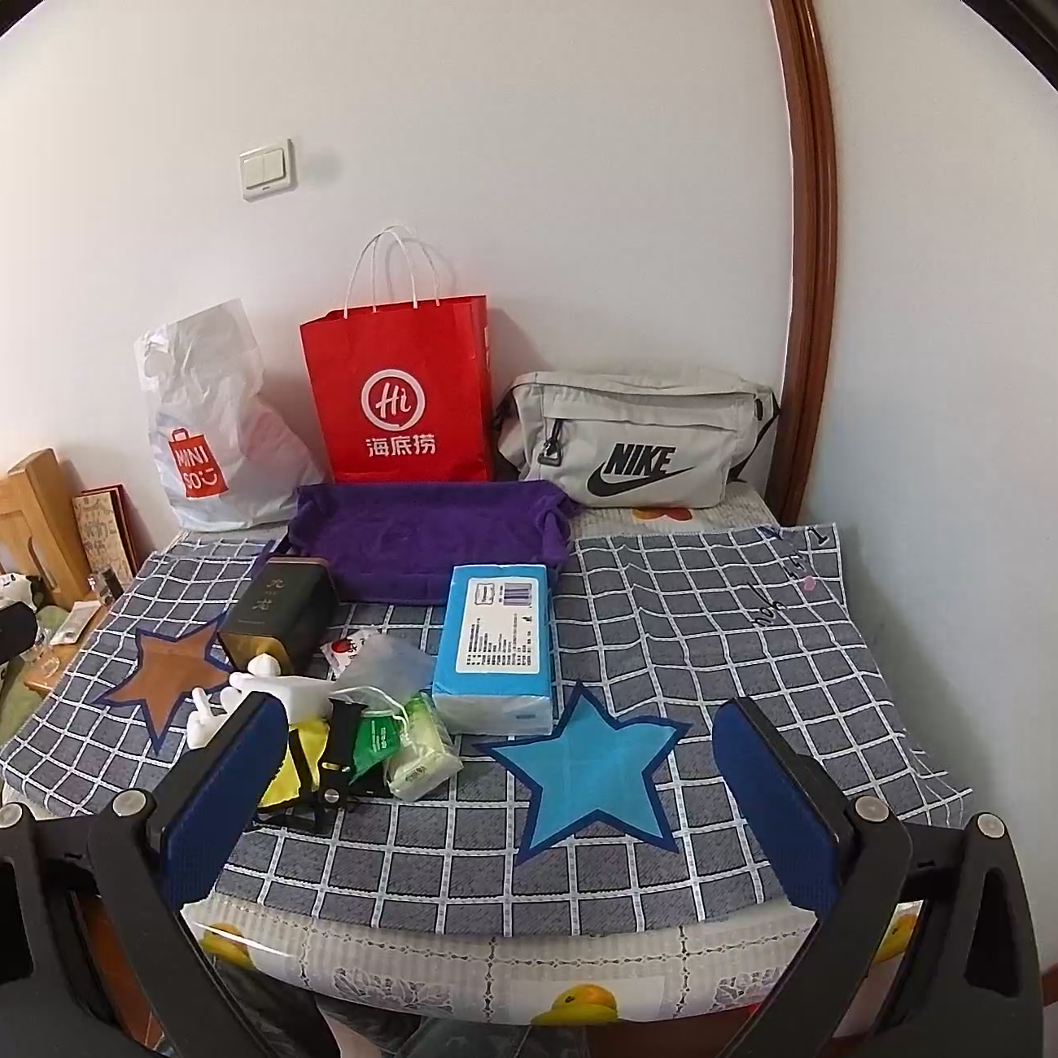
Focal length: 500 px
Operator: how wide the blue tissue pack at (x=492, y=681) is?
A) 9 centimetres
B) 19 centimetres
Robot: A
Operator: Could you check which is nearer to the camera, the purple cloth tray or the green wet-wipe pack at (x=379, y=732)?
A) the green wet-wipe pack
B) the purple cloth tray
Robot: A
Operator: Looking at this photo, what's the depth of the blue fabric star?
A) 11 centimetres
B) 6 centimetres
C) 35 centimetres
D) 20 centimetres
Robot: C
Operator: what depth is the blue tissue pack at (x=492, y=681) at
A) 24 centimetres
B) 37 centimetres
Robot: B
